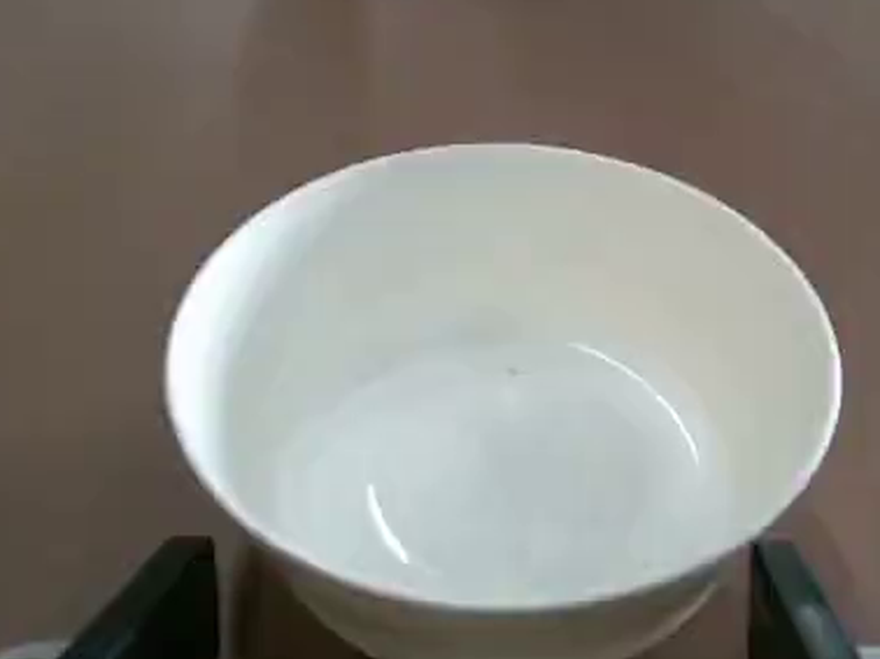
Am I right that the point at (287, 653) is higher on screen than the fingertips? No.
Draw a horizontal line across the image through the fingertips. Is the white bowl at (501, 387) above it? Yes.
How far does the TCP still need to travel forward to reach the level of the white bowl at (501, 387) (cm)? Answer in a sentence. Ignoring sideways offset, the white bowl at (501, 387) is ahead of the fingertips along the approach axis by 5.6 cm.
